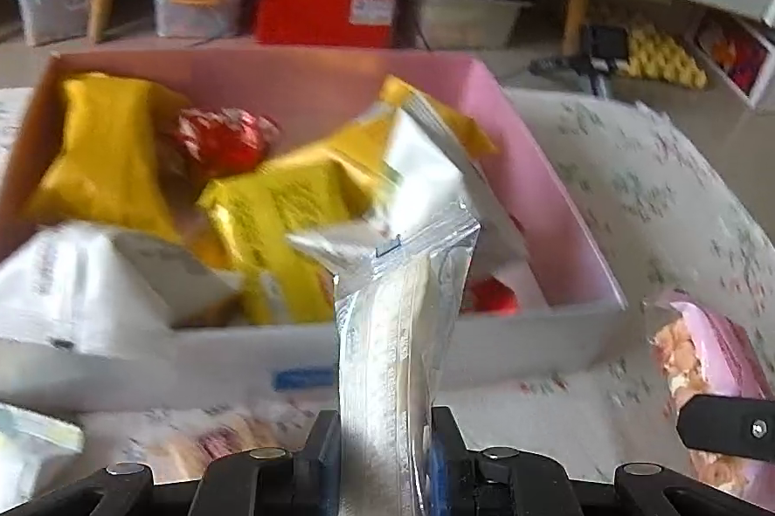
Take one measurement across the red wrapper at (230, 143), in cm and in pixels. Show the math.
Actual span ≈ 4.7 cm
Opposite edges: (177, 142), (272, 144)
Span in the image = √((272 - 177)² + (144 - 142)²) = 95 px
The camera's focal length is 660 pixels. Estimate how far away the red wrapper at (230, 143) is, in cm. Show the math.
Distance from the camera = focal length × actual span / span in the image = 660 × 4.7 / 95 = 32.7 cm
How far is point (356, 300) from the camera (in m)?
0.162
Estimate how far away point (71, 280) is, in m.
0.193
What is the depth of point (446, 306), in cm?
16.0
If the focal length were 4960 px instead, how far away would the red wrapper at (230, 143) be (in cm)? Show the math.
Distance from the camera = focal length × actual span / span in the image = 4960 × 4.7 / 95 = 245.4 cm
